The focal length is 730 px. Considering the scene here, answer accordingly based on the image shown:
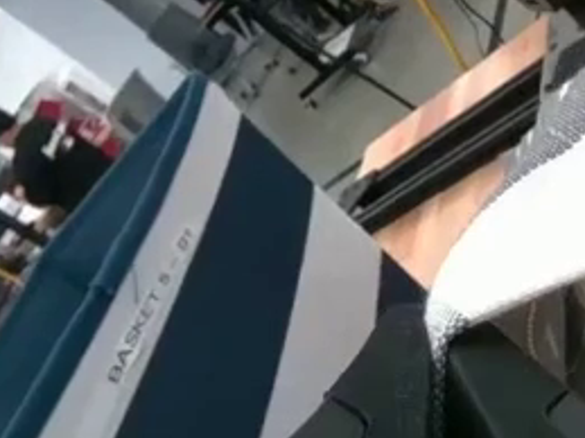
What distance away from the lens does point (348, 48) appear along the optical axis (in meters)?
4.018

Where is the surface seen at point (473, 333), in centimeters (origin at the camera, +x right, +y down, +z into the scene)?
(2.2, 1.4, 8.9)

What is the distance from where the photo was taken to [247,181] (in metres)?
0.417

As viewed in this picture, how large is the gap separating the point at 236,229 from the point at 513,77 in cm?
36.5

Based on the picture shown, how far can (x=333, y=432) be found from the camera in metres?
0.065

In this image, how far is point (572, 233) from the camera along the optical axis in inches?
3.93

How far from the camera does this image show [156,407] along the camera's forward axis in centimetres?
30.3

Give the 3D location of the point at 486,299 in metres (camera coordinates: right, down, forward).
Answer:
(0.026, 0.011, 0.096)

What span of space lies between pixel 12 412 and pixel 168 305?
0.937 feet

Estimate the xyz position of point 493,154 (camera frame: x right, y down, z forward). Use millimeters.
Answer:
(179, -57, 633)

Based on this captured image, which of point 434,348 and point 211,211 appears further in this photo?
point 211,211

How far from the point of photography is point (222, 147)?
0.413 m

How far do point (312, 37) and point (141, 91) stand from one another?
99.3cm

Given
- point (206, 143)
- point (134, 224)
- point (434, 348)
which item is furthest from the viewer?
point (206, 143)

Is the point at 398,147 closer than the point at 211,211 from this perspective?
No

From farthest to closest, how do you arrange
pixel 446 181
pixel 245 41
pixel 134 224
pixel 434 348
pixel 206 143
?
1. pixel 245 41
2. pixel 446 181
3. pixel 206 143
4. pixel 134 224
5. pixel 434 348

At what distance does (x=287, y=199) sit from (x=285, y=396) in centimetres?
12.9

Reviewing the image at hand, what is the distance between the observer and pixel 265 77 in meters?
4.380

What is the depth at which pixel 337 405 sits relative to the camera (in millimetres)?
71

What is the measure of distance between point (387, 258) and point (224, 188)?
0.153m

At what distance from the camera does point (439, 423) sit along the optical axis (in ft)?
0.274

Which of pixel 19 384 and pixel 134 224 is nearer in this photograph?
pixel 134 224

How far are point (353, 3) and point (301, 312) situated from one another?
392.3 cm
